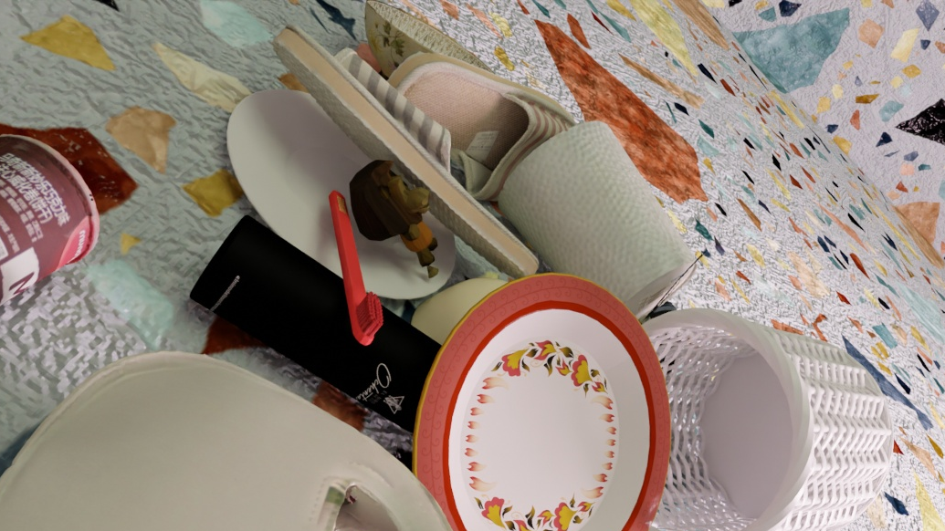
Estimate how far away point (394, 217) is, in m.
0.601
